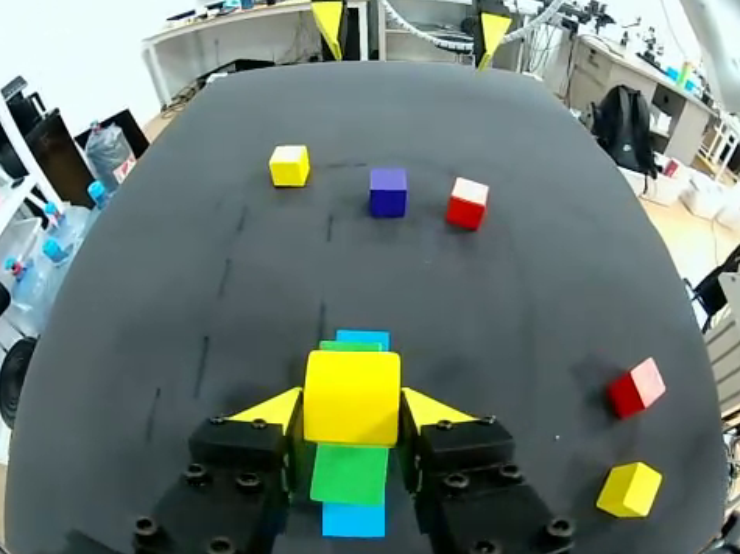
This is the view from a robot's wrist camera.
Is the point at x=231, y=111 nearer the camera than the point at x=438, y=296, or is it the reverse?
Answer: The point at x=438, y=296.
Please report the distance between the lens and the point at x=217, y=72.
Answer: 205.6 cm.
Is the point at x=345, y=400 less than 4.5 cm out from the lens? Write 1 for yes and 0 for no.
Answer: 0
Identify the one closer to the camera: the point at x=516, y=224 or the point at x=137, y=455.
Answer: The point at x=137, y=455.
I need the actual distance from the point at x=345, y=400 to the point at x=231, y=111, not the on-screen one.
Answer: 48.9 cm.
Work out how far the point at x=243, y=84 is from the camera's viewpoint.
Answer: 49.8 cm.
